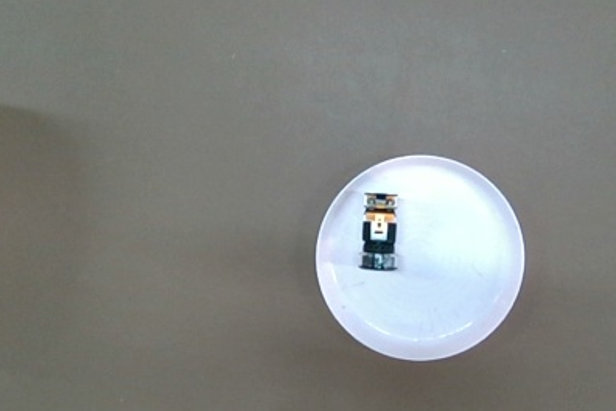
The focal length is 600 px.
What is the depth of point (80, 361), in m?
0.59
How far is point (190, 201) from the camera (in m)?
0.56
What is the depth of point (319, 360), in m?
0.58
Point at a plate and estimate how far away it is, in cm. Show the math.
Pixel: (451, 287)
Opposite edges: (316, 258), (523, 258)
Size in pixels = 523 - 316 = 207 px
Actual size ~ 18.6 cm
Depth = focal length * actual size / size in pixels = 600 * 18.6 / 207 = 53.9 cm
